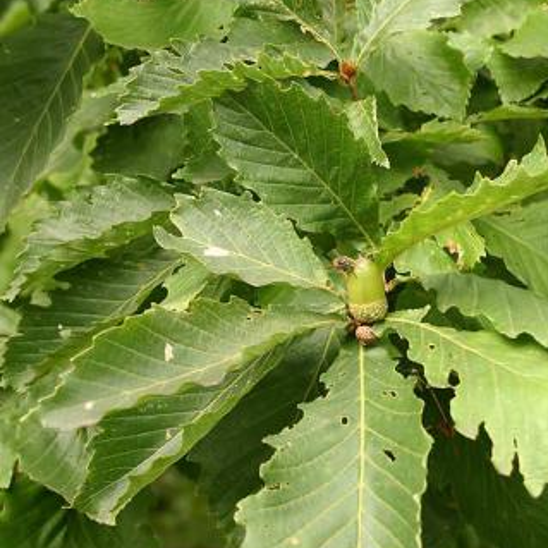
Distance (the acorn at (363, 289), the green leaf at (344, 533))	10.1 cm
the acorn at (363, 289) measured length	2.5 cm
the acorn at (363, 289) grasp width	1.4 cm
